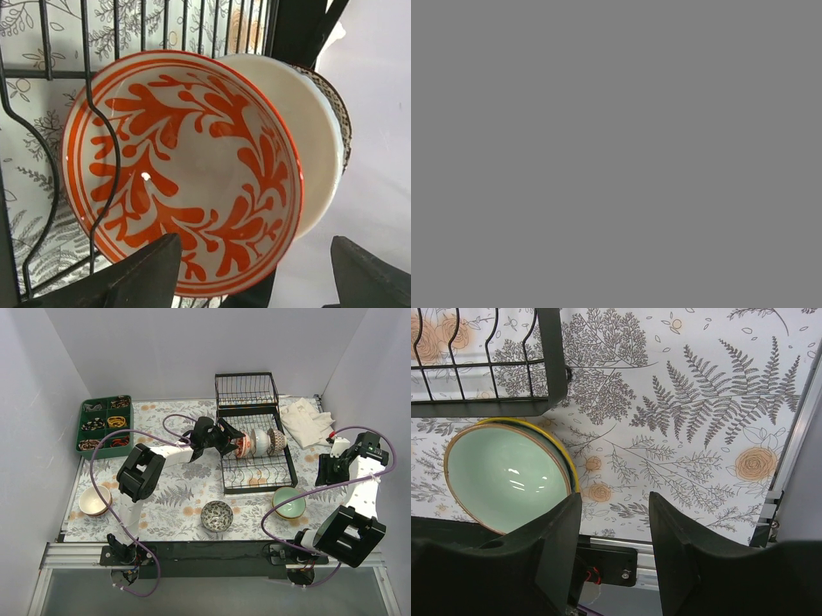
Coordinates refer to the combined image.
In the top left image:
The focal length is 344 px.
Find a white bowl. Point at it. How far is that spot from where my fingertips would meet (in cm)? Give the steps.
Where the fingertips would meet: at (254, 243), depth ≈ 14.9 cm
White bowl: at (317, 137), depth ≈ 18.2 cm
Ahead = object depth - fingertip depth = 18.2 - 14.9 = 3.3 cm
Right of the fingertips ≈ 3.3 cm
Down from the fingertips ≈ -5.2 cm
Distance = sqrt(ahead^2 + right^2 + down^2) = sqrt(3.3^2 + 3.3^2 + (-5.2)^2) = 7.0 cm
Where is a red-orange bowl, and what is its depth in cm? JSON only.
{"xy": [182, 172], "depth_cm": 18.0}
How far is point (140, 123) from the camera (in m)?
0.168
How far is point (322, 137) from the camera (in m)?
0.181
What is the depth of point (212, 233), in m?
0.177
